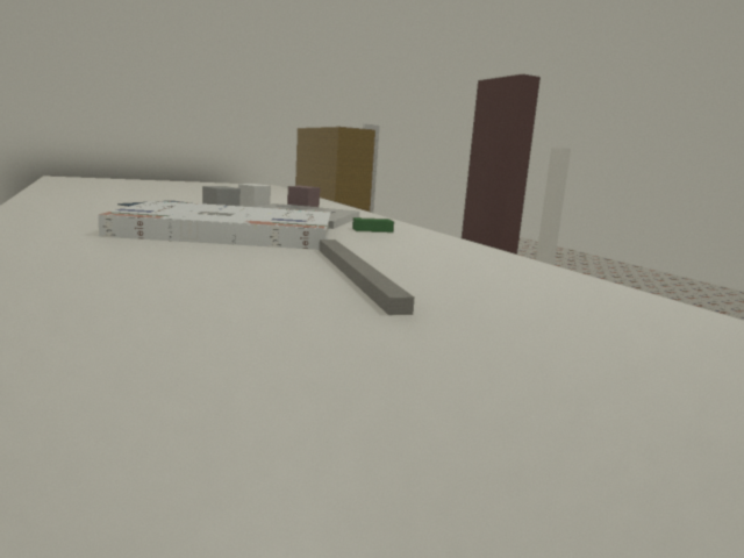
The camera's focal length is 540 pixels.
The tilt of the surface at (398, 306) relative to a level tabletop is 90 degrees.
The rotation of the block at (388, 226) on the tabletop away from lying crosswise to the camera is 13 degrees.
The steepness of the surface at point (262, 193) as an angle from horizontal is 90 degrees.
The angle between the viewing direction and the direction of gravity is 77 degrees.
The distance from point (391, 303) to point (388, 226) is 15 inches.
